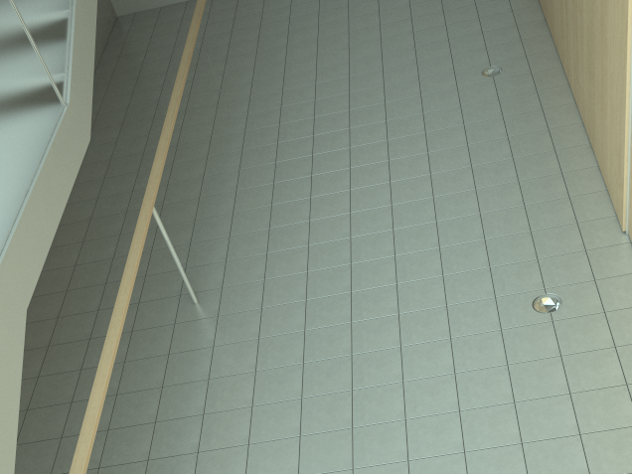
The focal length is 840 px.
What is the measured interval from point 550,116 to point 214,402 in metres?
3.70

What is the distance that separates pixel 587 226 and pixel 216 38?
18.0ft

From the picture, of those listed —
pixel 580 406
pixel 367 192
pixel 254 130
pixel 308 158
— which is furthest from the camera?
pixel 254 130

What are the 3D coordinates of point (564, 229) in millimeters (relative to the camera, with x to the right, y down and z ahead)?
(1724, -63, 5986)

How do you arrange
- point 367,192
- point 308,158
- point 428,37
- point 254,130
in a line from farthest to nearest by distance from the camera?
point 428,37 > point 254,130 > point 308,158 > point 367,192

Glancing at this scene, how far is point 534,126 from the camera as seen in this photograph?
23.5 ft

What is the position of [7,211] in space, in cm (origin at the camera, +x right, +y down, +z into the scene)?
(-144, -9, 430)

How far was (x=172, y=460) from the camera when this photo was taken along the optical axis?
509cm

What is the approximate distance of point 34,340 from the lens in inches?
255

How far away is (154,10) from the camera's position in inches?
444

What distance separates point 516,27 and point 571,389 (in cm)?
478

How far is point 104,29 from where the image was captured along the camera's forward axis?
35.7ft

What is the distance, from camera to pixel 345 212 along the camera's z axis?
6834 millimetres

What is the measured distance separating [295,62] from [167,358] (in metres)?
4.20

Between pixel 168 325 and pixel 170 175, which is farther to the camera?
pixel 170 175

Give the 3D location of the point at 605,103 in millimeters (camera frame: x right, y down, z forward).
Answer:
(1938, -866, 5966)

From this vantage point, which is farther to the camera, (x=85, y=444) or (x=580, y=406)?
(x=580, y=406)

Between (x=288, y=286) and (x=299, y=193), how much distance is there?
1200mm

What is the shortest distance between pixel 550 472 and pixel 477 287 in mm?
1675

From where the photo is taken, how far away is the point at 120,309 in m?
4.97

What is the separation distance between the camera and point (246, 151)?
799 cm

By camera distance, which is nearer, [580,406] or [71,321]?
[580,406]

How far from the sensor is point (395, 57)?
28.7ft
